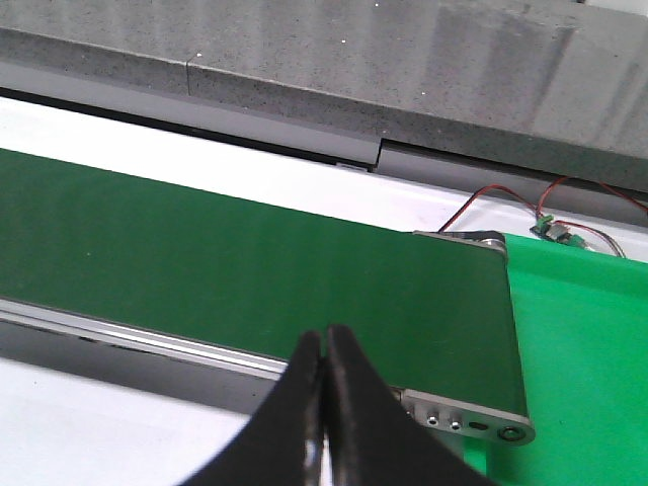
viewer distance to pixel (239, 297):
0.346m.
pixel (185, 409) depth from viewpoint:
0.353m.
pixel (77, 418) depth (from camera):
0.340m.
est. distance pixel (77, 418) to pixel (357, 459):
0.339m.
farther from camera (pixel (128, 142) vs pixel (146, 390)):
Pixel (128, 142).
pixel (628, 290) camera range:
0.472m.
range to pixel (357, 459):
0.066m.
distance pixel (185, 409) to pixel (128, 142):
0.347m.
